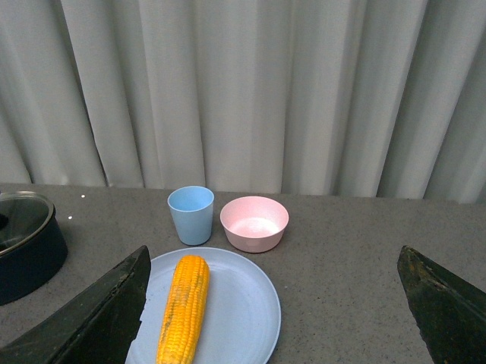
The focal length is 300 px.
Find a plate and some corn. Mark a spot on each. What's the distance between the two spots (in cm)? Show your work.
Plate: at (240, 330), depth ~ 38.6 cm
Corn: at (187, 293), depth ~ 38.2 cm
Difference across the image ~ 8.2 cm
Depth difference = 38.6 - 38.2 = 0.4 cm
Distance = sqrt(difference across the image**2 + depth difference**2) = sqrt(8.2**2 + 0.4**2) = 8.2 cm
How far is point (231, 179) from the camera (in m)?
0.68
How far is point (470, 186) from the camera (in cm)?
63.0
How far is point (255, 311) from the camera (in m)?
0.41
